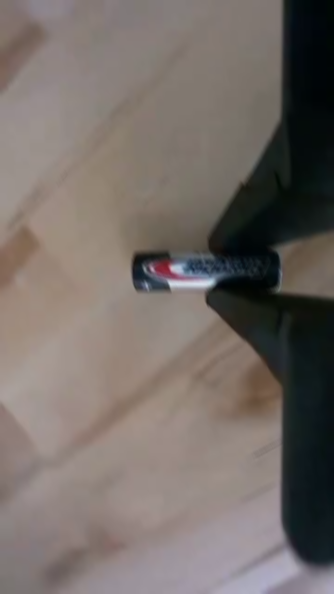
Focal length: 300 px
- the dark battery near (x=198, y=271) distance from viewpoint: 9.4 cm
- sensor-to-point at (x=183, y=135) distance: 10.9 cm
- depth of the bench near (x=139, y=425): 11.9 cm
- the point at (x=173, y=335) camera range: 11.5 cm
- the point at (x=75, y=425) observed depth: 12.2 cm
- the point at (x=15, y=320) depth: 12.2 cm
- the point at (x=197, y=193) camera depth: 11.0 cm
